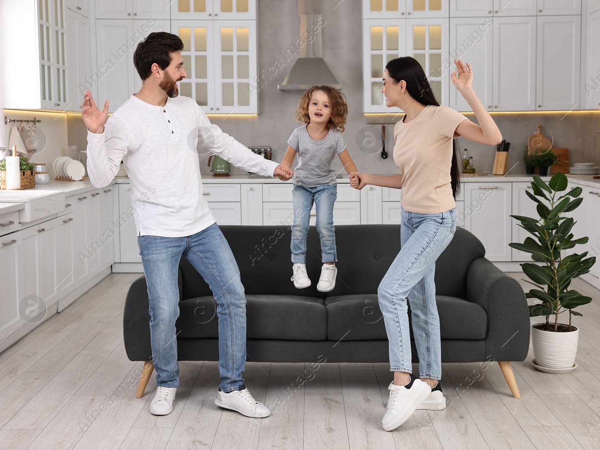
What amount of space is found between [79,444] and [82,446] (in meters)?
0.03

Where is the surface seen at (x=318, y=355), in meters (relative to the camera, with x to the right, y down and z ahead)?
(0.09, 0.60, 2.95)

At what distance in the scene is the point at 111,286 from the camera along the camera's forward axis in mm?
5442

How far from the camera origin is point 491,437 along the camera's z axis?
2578 mm

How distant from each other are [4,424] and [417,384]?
1750 mm

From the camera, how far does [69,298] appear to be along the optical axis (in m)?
4.82

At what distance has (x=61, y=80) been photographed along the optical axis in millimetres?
5348

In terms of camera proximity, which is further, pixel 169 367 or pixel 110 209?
pixel 110 209

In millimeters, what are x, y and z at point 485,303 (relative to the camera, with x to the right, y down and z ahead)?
(846, 358, 2943)

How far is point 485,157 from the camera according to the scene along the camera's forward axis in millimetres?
6445

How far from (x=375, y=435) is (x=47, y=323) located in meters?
2.65

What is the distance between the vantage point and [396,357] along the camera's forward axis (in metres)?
2.64

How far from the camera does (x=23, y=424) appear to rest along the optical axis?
2707 mm

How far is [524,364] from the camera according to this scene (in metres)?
3.46

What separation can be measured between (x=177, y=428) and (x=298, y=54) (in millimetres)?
4446

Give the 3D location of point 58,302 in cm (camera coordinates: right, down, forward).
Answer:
(-175, 56, 460)

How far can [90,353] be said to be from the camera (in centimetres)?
367

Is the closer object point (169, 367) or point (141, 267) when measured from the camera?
point (169, 367)

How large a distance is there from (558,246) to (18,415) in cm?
268

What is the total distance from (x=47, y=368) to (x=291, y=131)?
12.1 feet

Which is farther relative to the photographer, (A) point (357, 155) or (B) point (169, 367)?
(A) point (357, 155)
